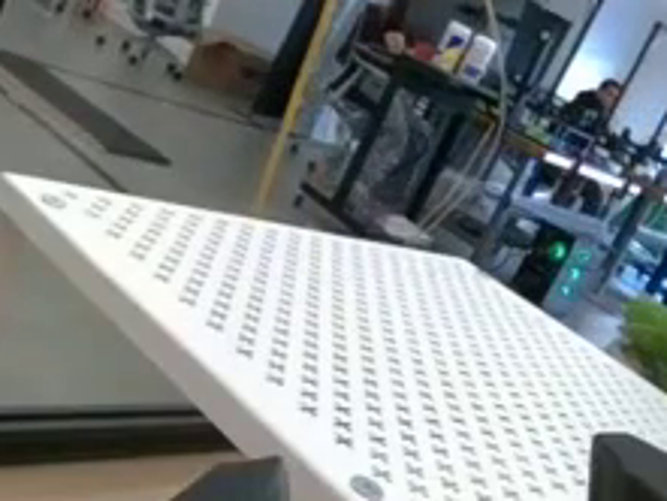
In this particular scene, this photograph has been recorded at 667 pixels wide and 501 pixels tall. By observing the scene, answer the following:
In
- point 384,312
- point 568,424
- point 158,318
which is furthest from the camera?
point 384,312

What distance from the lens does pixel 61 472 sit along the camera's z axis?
45.0cm

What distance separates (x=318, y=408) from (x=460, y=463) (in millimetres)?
48

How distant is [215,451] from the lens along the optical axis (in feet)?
1.75

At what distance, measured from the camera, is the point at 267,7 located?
4903mm

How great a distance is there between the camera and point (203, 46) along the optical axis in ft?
16.02

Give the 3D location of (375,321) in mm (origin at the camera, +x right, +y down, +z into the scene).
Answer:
(18, 30, 413)

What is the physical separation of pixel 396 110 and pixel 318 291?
3758 mm

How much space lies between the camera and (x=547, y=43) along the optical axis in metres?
4.19

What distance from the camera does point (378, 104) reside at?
3.95m

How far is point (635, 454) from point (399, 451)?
19.4 centimetres

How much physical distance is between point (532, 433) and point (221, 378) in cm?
13.8

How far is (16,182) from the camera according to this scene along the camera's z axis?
35.9 cm

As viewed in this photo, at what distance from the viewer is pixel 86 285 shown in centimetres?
32.4

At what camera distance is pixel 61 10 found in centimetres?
473.4

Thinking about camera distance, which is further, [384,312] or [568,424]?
[384,312]

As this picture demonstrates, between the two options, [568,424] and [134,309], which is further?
[568,424]

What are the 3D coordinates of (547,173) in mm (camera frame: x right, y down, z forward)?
(875, -309, 4003)

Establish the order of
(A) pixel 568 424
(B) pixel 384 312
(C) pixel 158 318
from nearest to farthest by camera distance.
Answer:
(C) pixel 158 318 < (A) pixel 568 424 < (B) pixel 384 312

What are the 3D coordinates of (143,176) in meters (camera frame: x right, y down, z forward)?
(-0.742, -0.284, 3.848)

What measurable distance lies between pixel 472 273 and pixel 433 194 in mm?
3577

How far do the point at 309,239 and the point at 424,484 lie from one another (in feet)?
0.74
